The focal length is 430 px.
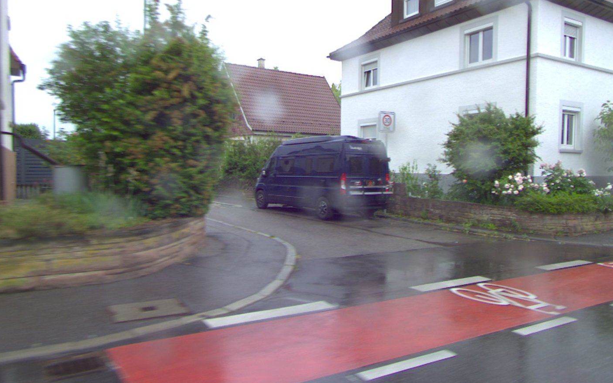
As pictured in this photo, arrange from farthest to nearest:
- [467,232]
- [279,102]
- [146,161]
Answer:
1. [279,102]
2. [467,232]
3. [146,161]

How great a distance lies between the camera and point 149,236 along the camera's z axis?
19.0 ft

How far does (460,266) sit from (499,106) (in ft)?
18.2

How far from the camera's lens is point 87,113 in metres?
7.20

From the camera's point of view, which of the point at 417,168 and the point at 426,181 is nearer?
the point at 426,181

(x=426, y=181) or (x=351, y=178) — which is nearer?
(x=351, y=178)

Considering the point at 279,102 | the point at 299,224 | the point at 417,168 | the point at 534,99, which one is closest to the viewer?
the point at 299,224

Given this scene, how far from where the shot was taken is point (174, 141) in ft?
21.6

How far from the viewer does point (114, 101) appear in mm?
6639

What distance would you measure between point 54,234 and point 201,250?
2.48 meters

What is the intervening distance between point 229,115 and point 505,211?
27.5 feet

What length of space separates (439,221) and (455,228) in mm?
569

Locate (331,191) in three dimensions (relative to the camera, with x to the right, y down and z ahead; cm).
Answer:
(75, 0, 1328)

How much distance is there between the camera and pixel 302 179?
47.8 feet

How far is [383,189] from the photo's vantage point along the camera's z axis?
14.2 meters

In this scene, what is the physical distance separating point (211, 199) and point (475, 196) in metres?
9.06

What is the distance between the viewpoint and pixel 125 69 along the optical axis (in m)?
6.91

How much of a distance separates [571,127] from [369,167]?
786 centimetres

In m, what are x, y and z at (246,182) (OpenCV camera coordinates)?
(-3.42, -0.50, 23.97)

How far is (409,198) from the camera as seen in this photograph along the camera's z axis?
47.3 feet

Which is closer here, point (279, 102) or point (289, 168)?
point (289, 168)

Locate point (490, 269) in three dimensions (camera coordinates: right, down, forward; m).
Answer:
(5.34, 2.17, 12.98)

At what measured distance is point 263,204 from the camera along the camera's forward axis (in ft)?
56.4
